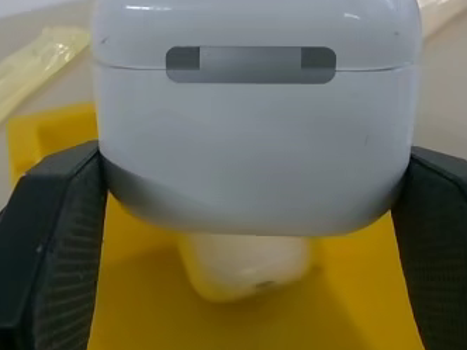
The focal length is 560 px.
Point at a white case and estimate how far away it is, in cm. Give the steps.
Position in the image: (256, 70)
Edges: (96, 92), (415, 92)
Apparent span = 415 - 96 = 319 px
Actual span ≈ 5.0 cm
Depth = focal length · actual span / apparent span = 560 · 5.0 / 319 = 8.8 cm
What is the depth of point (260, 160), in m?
0.087
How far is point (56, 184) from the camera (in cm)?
8.0
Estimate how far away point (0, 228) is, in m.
0.069
